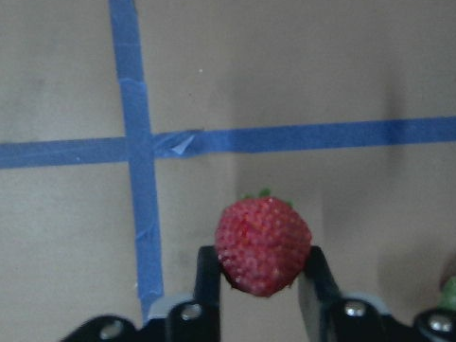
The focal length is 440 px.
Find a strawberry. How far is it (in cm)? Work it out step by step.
Location: (261, 237)
Endpoints: (238, 201), (285, 285)
Span in pixels = √((285 − 238)² + (285 − 201)²) = 96 px
Physical span ≈ 3.1 cm
Distance from the camera = focal length × physical span ÷ span in pixels = 440 × 3.1 ÷ 96 = 14.2 cm
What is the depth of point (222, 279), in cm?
17.9
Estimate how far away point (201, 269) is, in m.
0.141
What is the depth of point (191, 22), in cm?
16.2
